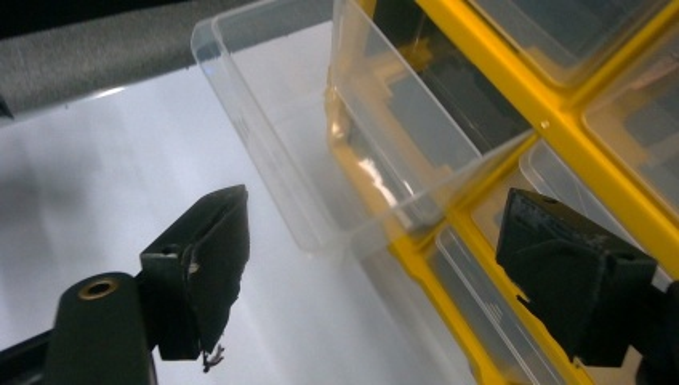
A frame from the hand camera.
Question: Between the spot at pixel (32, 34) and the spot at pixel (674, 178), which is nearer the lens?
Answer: the spot at pixel (674, 178)

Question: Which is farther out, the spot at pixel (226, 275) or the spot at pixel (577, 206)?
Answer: the spot at pixel (577, 206)

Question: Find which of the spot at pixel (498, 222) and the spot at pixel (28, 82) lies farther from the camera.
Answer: the spot at pixel (28, 82)

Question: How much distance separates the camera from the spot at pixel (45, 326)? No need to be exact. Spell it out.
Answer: twenty-seven centimetres

